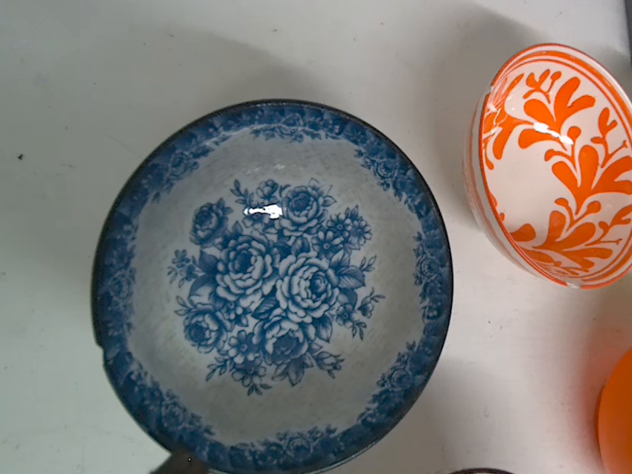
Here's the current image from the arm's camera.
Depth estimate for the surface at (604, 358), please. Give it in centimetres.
28.1 centimetres
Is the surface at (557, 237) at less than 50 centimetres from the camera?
yes
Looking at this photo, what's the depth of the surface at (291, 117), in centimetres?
19.1 centimetres
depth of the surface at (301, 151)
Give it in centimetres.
20.8 centimetres
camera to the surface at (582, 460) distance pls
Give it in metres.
0.268 metres
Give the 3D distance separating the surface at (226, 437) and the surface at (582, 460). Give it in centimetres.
20.7 centimetres
